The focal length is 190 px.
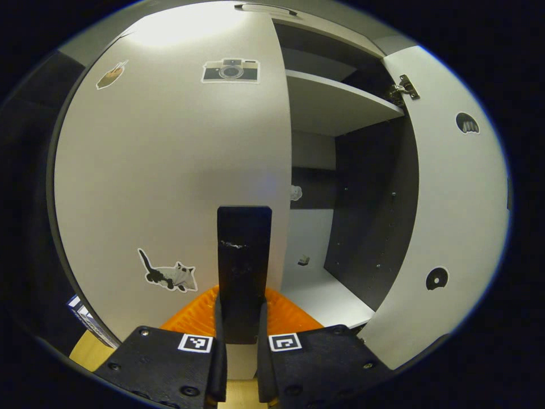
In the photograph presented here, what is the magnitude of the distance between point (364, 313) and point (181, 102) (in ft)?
1.638

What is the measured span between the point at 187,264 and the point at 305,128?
0.443 metres

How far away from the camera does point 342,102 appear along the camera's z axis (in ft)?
0.816

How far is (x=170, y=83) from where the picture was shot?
103 millimetres

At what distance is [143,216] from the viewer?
0.375 feet

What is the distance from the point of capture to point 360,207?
396 millimetres

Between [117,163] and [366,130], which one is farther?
[366,130]

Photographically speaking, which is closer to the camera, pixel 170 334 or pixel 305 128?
pixel 170 334

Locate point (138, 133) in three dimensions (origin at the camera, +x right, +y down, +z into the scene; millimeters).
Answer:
(-103, -66, 104)

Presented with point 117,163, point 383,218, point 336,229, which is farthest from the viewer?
point 336,229

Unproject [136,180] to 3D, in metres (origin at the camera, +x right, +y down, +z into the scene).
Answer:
(-0.103, -0.022, 0.109)

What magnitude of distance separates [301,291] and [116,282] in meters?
0.405

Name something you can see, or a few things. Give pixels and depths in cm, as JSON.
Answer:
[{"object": "cat sticker", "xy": [168, 275], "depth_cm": 12.6}]

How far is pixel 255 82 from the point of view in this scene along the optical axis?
0.121m

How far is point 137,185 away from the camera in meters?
0.110

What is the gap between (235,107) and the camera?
0.120m

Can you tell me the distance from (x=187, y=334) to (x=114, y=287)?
130 millimetres

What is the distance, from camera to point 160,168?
0.373ft
